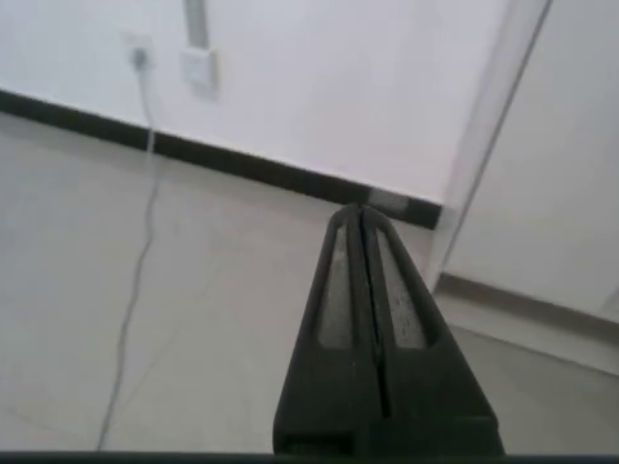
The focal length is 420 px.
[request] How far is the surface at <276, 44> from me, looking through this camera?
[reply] 636 millimeters
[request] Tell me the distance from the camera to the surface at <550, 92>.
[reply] 367 millimeters
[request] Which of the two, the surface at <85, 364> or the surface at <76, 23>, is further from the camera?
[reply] the surface at <76, 23>
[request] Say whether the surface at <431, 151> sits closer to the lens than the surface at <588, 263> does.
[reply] no
